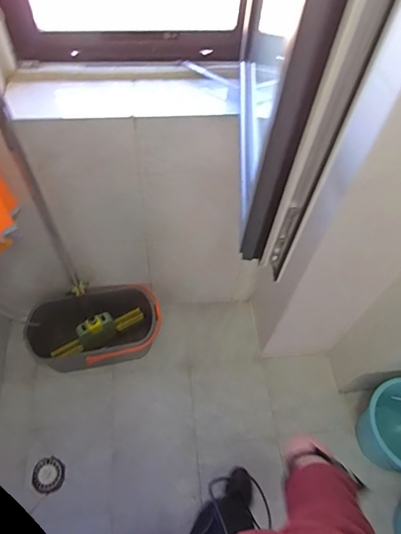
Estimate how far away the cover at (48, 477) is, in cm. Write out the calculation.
Edges: (48, 456), (48, 494)
Real size ≈ 12.6 cm
Size in the image = 494 - 456 = 38 px
Focal length ≈ 400 px
Distance = focal length * real size / size in the image = 400 * 12.6 / 38 = 132.6 cm
